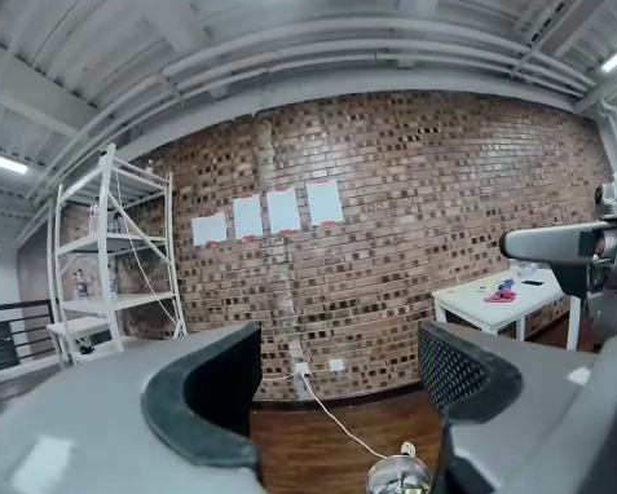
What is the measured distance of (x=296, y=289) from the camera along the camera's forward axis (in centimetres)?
129.8

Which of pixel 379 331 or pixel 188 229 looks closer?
pixel 379 331

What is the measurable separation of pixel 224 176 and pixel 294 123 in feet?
2.175

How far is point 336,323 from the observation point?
1.251m

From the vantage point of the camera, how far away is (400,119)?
3.929ft

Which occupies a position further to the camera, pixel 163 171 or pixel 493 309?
pixel 163 171

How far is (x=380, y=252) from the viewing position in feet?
3.980

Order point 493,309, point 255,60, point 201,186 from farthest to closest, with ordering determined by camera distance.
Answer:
point 201,186 → point 255,60 → point 493,309

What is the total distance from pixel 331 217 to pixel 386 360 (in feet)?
3.458

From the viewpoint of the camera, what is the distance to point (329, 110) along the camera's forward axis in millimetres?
1286

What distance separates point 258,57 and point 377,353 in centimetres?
220.4

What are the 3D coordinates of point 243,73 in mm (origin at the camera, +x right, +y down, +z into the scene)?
(-531, -1272, 1134)

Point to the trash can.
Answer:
(400, 493)

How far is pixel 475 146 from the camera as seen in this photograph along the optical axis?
43.03 inches

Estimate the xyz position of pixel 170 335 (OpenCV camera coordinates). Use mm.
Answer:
(-1184, 754, 1465)

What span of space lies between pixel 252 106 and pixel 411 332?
6.944ft

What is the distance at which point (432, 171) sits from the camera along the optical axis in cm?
115.7

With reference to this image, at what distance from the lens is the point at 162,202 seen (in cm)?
149.6
